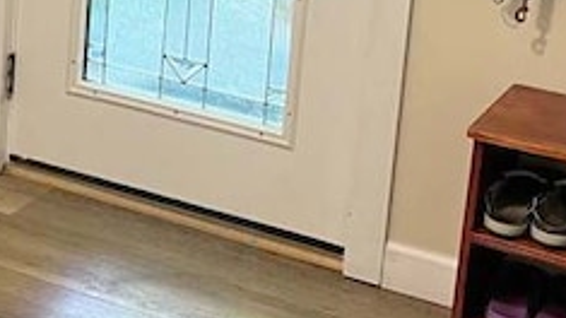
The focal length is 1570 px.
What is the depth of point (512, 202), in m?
2.91
